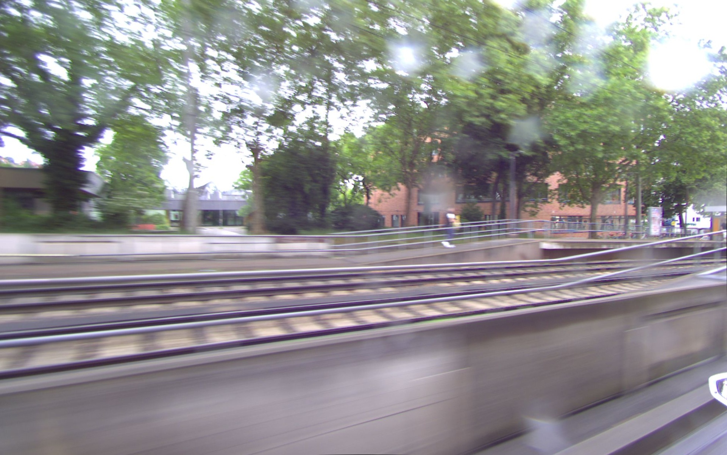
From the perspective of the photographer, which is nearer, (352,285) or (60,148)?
(352,285)

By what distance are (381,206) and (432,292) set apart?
56.9 meters

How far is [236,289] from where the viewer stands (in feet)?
25.9

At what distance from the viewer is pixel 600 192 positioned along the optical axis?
110ft

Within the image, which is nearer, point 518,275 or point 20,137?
point 518,275

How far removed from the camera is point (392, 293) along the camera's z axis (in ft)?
25.0

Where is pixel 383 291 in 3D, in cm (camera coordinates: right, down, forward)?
(40, 138, 880)

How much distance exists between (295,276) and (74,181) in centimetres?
2185

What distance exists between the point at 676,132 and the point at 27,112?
3957cm

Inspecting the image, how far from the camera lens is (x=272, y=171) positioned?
25.6 meters

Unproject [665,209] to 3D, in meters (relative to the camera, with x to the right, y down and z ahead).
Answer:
(32.81, -2.17, 40.86)

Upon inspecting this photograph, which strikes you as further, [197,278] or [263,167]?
[263,167]

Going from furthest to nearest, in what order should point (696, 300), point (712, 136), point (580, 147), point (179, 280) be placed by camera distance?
point (712, 136) > point (580, 147) > point (179, 280) > point (696, 300)

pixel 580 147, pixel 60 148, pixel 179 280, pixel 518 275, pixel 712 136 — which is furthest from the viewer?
pixel 712 136

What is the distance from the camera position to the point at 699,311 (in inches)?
149

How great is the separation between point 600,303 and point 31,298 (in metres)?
9.58

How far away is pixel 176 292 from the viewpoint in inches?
286

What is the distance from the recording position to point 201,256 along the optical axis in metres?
11.6

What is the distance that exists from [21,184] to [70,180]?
33.3 ft

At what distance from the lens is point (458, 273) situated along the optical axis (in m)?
11.1

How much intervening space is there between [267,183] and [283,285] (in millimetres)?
19437

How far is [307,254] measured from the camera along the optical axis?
44.4 ft

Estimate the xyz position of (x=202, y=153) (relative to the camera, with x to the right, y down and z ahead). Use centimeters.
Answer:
(-1070, -480, 2439)
